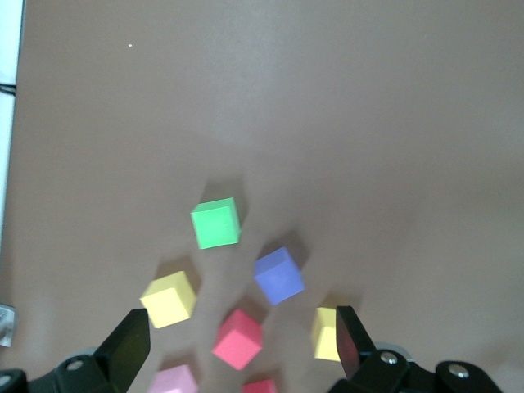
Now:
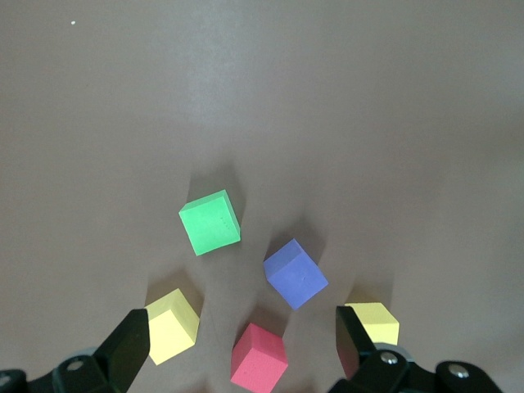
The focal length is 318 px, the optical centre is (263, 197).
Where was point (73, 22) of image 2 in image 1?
[130, 45]
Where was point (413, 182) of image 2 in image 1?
[393, 216]
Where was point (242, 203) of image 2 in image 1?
[245, 211]
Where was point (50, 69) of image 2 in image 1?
[106, 79]
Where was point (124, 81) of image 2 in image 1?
[163, 97]
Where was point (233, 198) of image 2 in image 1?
[238, 205]
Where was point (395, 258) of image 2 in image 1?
[368, 277]
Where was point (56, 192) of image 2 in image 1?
[97, 178]
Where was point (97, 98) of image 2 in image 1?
[139, 108]
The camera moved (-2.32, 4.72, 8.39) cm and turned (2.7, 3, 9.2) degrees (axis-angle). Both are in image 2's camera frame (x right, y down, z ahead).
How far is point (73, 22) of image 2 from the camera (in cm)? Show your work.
Same point in image 1: (130, 45)
Lens distortion: small
With the camera's turn undone = (130, 45) rotated by (-2.7, -3, -9.2) degrees = (91, 84)
Shift in y = 84 - 22 = 62 px
Pixels from centre = 84 - 197 = -113 px
Depth = (focal length · move down - pixels from centre · move ahead) / shift = (318 · 4.72 - (-113) · 8.39) / 62 = (1500.96 - (-948.07)) / 62 = 2449.03 / 62 = 39.5 cm
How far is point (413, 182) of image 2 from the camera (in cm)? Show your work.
Same point in image 1: (393, 216)
Lens distortion: small
With the camera's turn undone = (393, 216) rotated by (-2.7, -3, -9.2) degrees = (377, 211)
Shift in x = 377 - 413 = -36 px
Pixels from centre = 377 - 263 = 114 px
Depth = (focal length · move right - pixels from centre · move ahead) / shift = (318 · (-2.32) - 114 · 8.39) / (-36) = (-737.76 - 956.46) / (-36) = -1694.22 / (-36) = 47.1 cm
